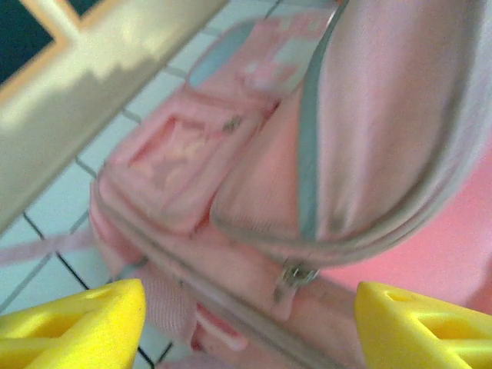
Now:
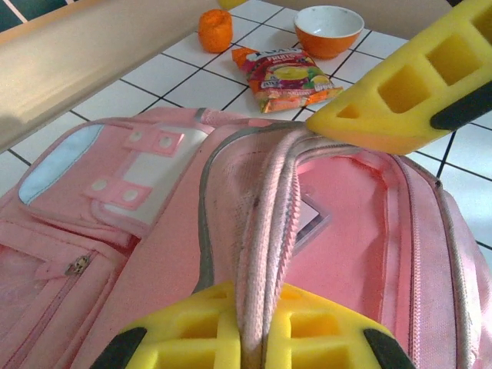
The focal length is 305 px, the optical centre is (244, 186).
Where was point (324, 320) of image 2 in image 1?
on the gripper
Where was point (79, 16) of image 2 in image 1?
out of view
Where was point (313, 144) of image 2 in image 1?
moved
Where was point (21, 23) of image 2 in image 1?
out of view
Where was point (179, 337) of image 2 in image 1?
on the gripper
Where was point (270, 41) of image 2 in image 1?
out of view
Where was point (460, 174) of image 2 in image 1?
out of view
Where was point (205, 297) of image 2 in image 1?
on the gripper
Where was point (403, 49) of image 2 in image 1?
moved
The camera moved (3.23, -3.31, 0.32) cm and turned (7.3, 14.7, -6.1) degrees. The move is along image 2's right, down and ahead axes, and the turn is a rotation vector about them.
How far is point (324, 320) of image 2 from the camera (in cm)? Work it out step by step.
Same point in image 1: it moves with the camera, so can't triangulate
Depth ≈ 7.0 cm
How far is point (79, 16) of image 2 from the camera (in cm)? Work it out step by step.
Same point in image 1: out of view, so can't triangulate
Depth ≈ 45.3 cm
